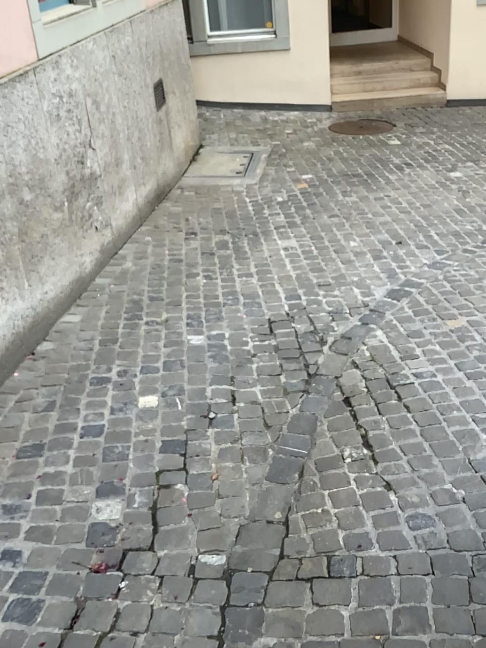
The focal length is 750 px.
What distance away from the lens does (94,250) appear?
4.49m

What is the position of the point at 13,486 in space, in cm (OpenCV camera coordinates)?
(-79, 56, 268)

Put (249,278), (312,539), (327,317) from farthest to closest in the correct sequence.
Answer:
(249,278), (327,317), (312,539)

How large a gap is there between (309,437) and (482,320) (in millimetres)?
1338

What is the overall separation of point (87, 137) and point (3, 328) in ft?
5.36

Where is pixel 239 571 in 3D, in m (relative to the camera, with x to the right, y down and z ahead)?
(-0.01, 0.72, 2.26)

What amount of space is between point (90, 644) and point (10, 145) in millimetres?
2225

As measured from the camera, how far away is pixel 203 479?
8.82 feet

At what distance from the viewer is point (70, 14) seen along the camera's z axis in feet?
14.7

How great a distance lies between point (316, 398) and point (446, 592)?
1.18 meters

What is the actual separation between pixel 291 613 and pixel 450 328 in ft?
6.49

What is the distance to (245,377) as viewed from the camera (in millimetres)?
3357

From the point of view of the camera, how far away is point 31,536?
95.9 inches

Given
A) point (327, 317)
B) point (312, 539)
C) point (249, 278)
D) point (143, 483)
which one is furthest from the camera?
point (249, 278)

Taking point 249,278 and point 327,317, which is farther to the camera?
point 249,278

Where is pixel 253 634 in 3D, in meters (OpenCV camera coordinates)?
(0.03, 0.81, 2.03)

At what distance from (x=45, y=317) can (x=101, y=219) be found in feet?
3.59

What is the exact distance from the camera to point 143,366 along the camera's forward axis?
3466 mm

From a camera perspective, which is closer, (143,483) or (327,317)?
(143,483)

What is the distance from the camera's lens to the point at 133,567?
7.52 ft

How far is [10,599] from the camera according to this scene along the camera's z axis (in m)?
2.19

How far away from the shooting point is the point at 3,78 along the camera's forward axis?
11.0 feet

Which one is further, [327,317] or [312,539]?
[327,317]
